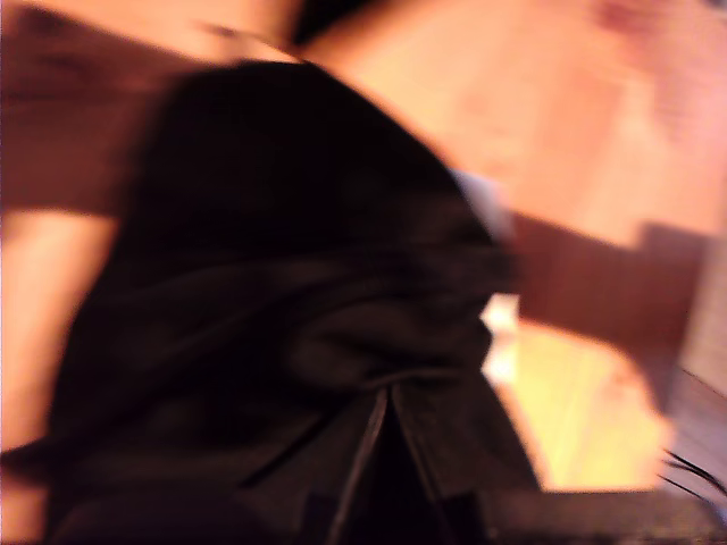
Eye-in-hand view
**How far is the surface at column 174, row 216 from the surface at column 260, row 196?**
Around 3.1 centimeters.

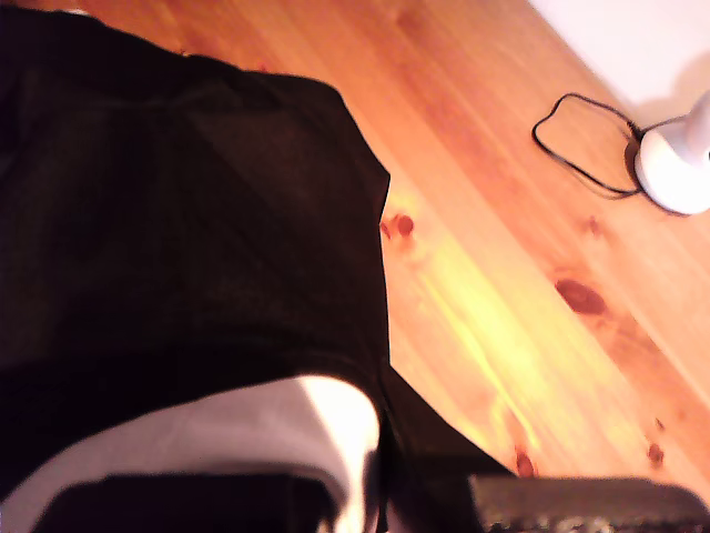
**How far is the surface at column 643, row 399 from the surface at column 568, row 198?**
Around 16.4 centimeters.

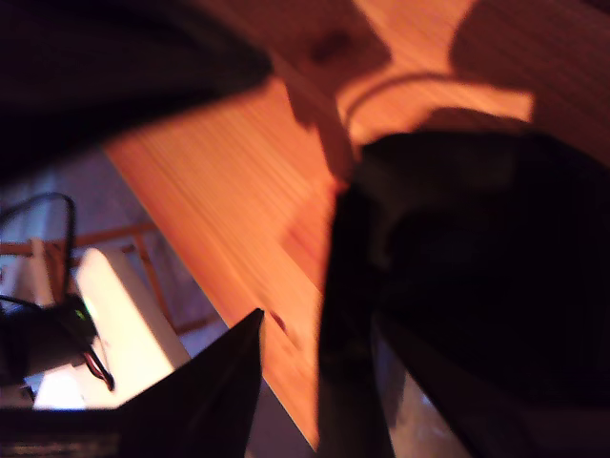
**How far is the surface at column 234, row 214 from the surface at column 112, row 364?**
Around 22.7 centimeters.

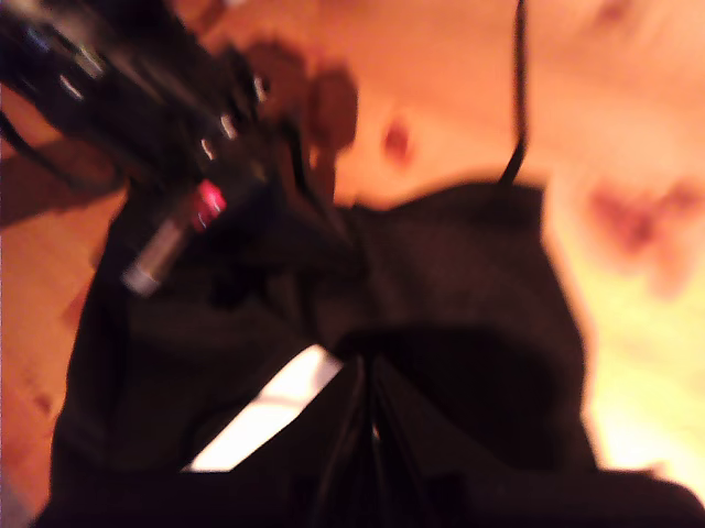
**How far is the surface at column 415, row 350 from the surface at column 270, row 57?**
Around 23.9 centimeters.

